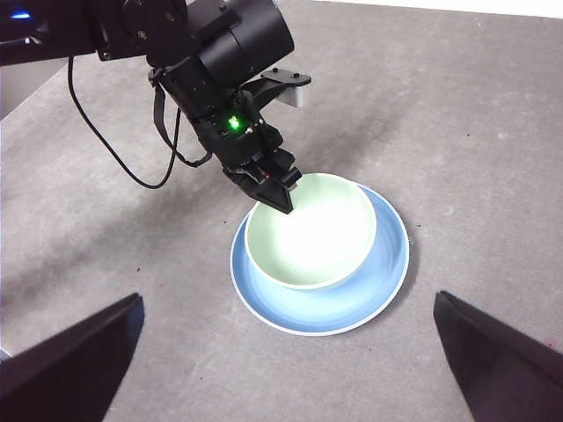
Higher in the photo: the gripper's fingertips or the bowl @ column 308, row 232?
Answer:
The bowl @ column 308, row 232 is higher in the photo.
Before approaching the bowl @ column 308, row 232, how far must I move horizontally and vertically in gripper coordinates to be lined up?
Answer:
The sideways and vertical offset from the gripper's axis to the bowl @ column 308, row 232 is 2.3 centimeters right and 11.8 centimeters down.
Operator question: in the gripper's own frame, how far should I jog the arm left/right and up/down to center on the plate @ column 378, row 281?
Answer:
The gripper should go 9.7 centimeters right and 15.5 centimeters down.
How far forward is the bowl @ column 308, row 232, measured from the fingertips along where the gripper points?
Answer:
About 31.1 centimeters along the axis.
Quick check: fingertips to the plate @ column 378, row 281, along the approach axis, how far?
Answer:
Estimated 26.5 centimeters.
